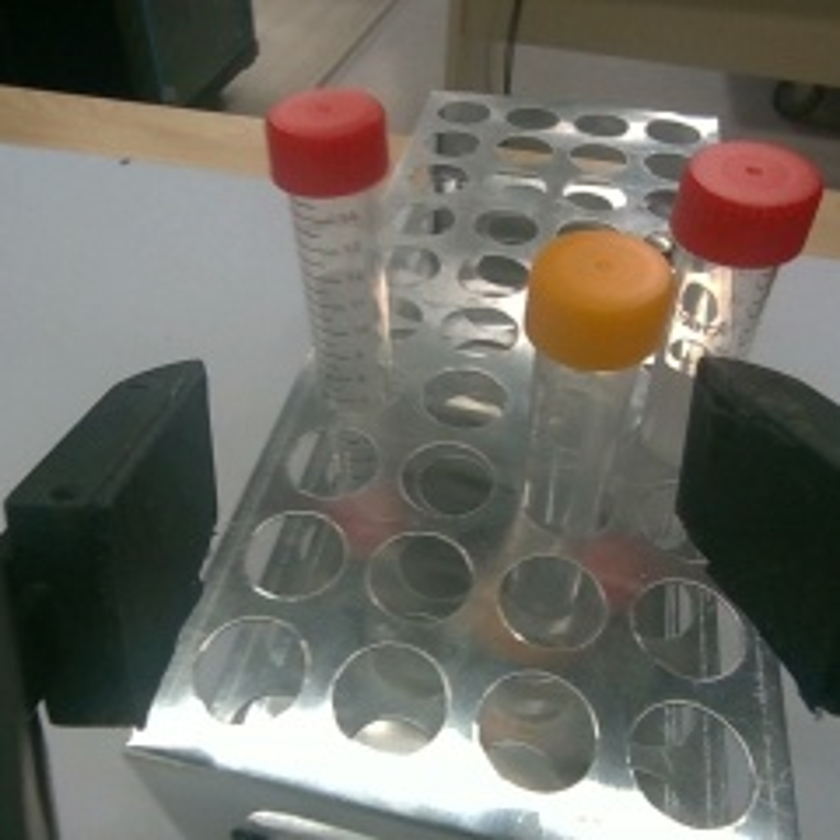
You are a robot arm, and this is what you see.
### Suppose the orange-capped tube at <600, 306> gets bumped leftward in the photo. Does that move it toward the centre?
yes

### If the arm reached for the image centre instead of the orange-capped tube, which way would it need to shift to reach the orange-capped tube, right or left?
right

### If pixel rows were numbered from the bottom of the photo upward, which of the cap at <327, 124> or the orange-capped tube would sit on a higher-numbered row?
the cap

